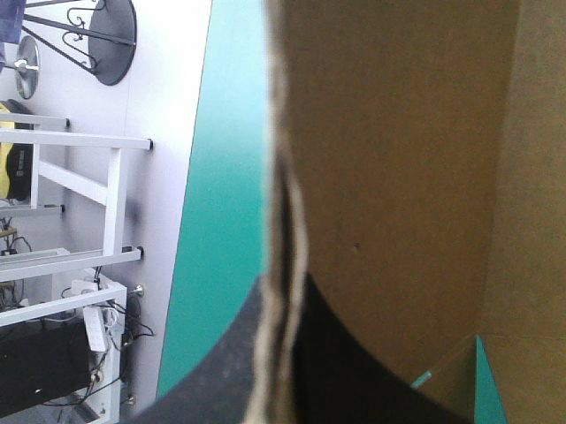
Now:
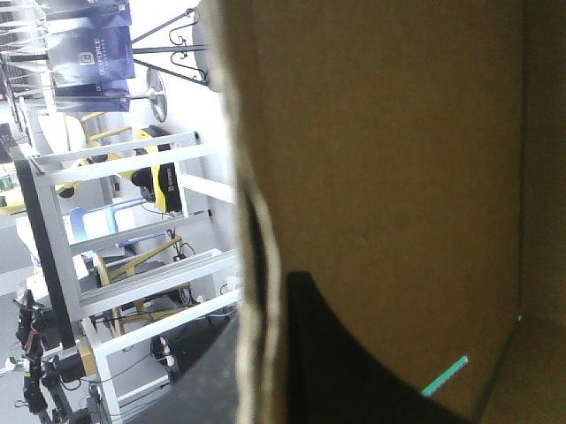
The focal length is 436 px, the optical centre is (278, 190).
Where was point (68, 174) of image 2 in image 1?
out of view
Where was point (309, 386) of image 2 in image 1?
on the gripper
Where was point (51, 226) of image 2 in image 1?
out of view
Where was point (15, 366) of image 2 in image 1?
out of view
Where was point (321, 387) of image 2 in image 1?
on the gripper
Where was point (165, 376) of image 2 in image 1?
out of view
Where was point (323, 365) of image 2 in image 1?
on the gripper
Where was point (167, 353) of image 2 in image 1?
out of view
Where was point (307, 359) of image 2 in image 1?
on the gripper
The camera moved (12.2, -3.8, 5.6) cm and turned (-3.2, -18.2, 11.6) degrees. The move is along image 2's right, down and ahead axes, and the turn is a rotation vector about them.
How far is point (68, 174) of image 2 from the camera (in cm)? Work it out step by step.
In image 1: out of view, so can't triangulate
Depth: about 307.0 cm
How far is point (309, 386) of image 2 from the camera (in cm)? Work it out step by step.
In image 1: it moves with the camera, so can't triangulate
Depth: about 6.8 cm
